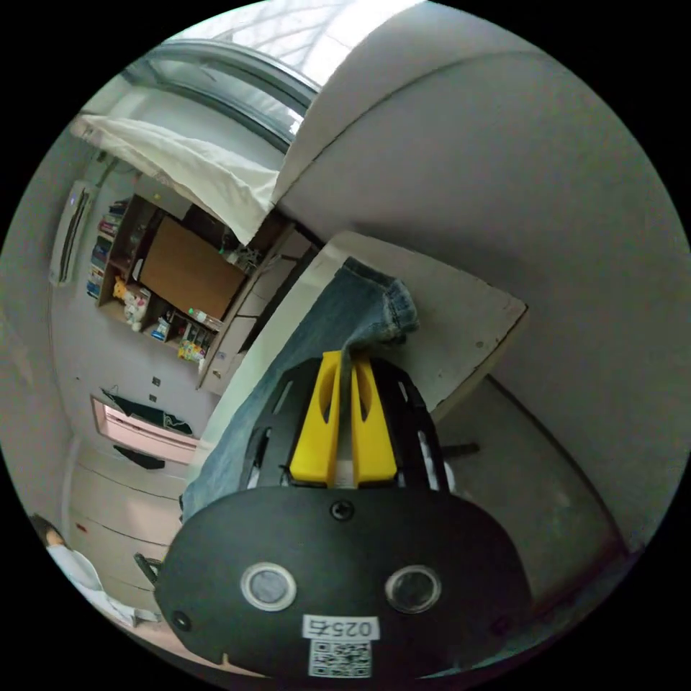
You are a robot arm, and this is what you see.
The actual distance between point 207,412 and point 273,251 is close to 2.323 metres.
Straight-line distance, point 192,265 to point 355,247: 1.386 metres.
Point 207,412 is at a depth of 2.280 metres.
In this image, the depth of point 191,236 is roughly 1.000 metres.
